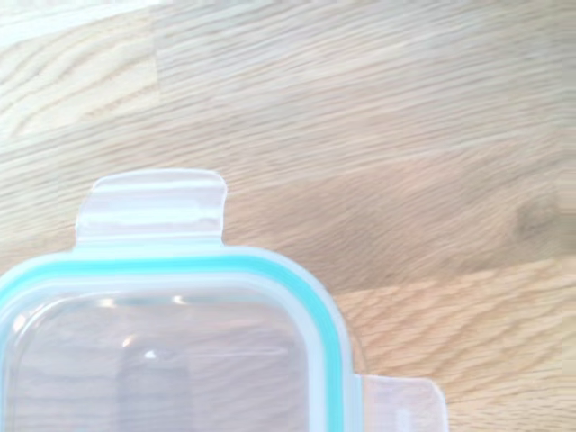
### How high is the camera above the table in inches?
9 in

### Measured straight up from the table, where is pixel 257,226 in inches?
0 in

